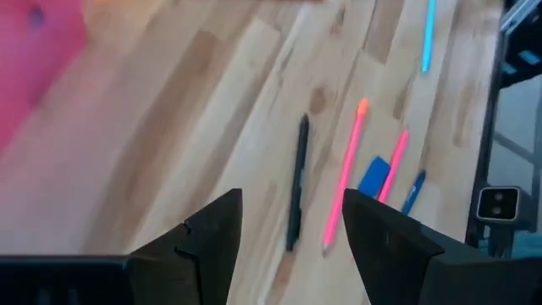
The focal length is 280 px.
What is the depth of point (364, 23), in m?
0.362
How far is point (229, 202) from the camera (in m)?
0.090
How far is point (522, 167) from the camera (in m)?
0.399
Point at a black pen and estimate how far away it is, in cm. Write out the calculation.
Location: (294, 221)
Opposite edges: (291, 251), (306, 115)
Size in pixels = sqrt((306 - 291)^2 + (251 - 115)^2) = 137 px
Physical size ≈ 14.5 cm
Depth = focal length * physical size / size in pixels = 280 * 14.5 / 137 = 29.6 cm
